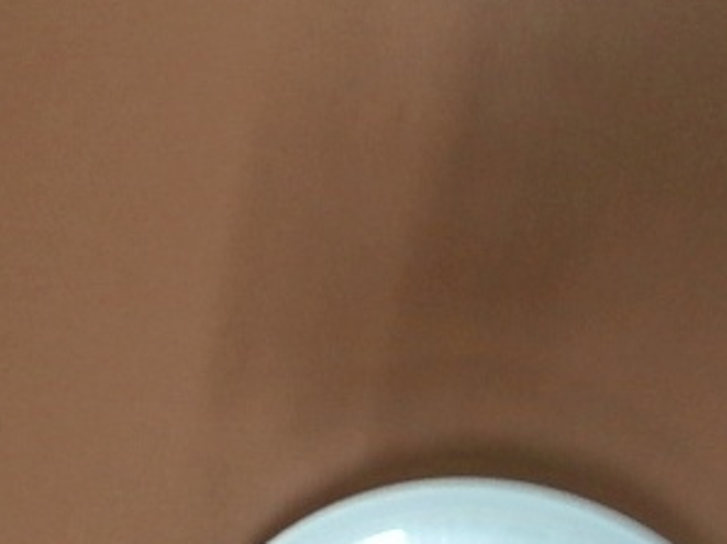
what depth is the spot at pixel [564, 193] at
(Unit: cm) A rough figure will do. Write numbers in words.
Answer:
twenty-eight centimetres
what depth is the spot at pixel [420, 401] at
(Unit: cm) A rough figure will do. Write numbers in words.
Answer:
twenty-nine centimetres
what depth is the spot at pixel [403, 306] at
(Unit: cm) A rough figure will do. Write numbers in words.
Answer:
twenty-nine centimetres
what depth is the spot at pixel [469, 396] at
(Unit: cm) A rough figure will do. Write numbers in words.
Answer:
twenty-eight centimetres
what depth is the spot at pixel [440, 379] at
(Unit: cm) A rough figure will do. Write numbers in words.
Answer:
twenty-nine centimetres
what depth is the spot at pixel [69, 115] at
(Unit: cm) A rough figure will do. Write numbers in words.
Answer:
thirty centimetres
Estimate how far from the lens the spot at pixel [533, 120] is. (Unit: cm) A rough figure will do. Write numbers in words.
Answer:
twenty-nine centimetres
